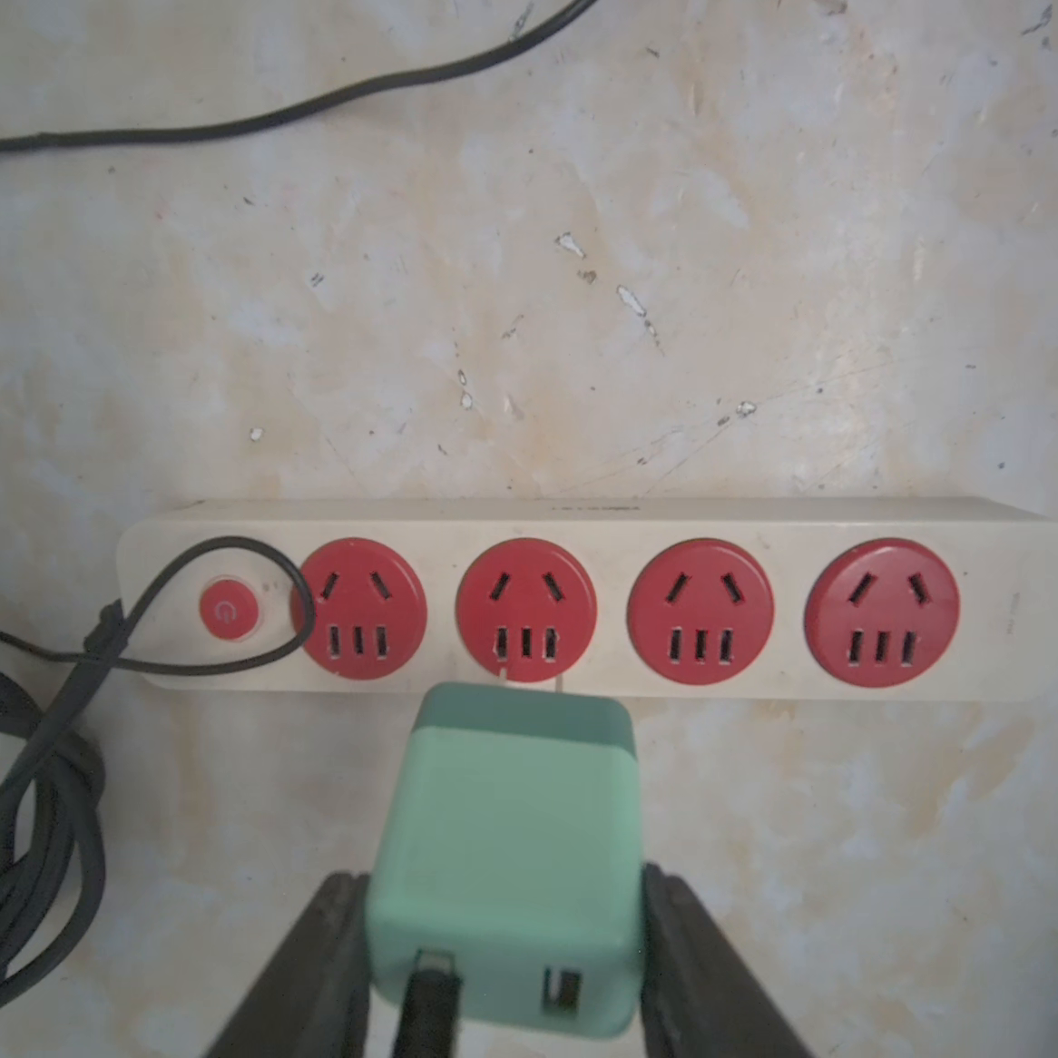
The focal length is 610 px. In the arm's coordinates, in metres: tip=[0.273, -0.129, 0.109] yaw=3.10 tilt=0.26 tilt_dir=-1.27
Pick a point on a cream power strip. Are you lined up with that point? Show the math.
Cream power strip: pixel (1009, 610)
Going straight down, the gripper lands at: (484, 888)
Error right in the image: about 0.125 m
Error up in the image: about 0.020 m
Image right, in the arm's axes = (cos(yaw), sin(yaw)) = (cos(3.10), sin(3.10)) = (-0.999, 0.042)
Image up, in the arm's axes = (-sin(yaw), cos(yaw)) = (-0.042, -0.999)
Move = error right * image right + error up * image up = 0.125 * (-0.999, 0.042) + 0.020 * (-0.042, -0.999) = (-0.126, -0.015) m
Target = tip + move = (0.273, -0.129) + (-0.126, -0.015) = (0.147, -0.144) m
Length of the move = sqrt((-0.126)^2 + (-0.015)^2) = 0.127 m
Lined up (within 0.02 m)? 0.127 >= 0.02, so no
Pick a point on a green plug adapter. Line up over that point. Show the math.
Green plug adapter: pixel (504, 819)
Going straight down, the gripper lands at: (484, 888)
Error right in the image: about 0.003 m
Error up in the image: about 0.013 m
Image right, in the arm's axes = (cos(yaw), sin(yaw)) = (cos(3.10), sin(3.10)) = (-0.999, 0.042)
Image up, in the arm's axes = (-sin(yaw), cos(yaw)) = (-0.042, -0.999)
Move = error right * image right + error up * image up = 0.003 * (-0.999, 0.042) + 0.013 * (-0.042, -0.999) = (-0.004, -0.013) m
Target = tip + move = (0.273, -0.129) + (-0.004, -0.013) = (0.269, -0.142) m
Length of the move = sqrt((-0.004)^2 + (-0.013)^2) = 0.014 m
Already lined up (within 0.02 m)? 0.014 < 0.02, so yes
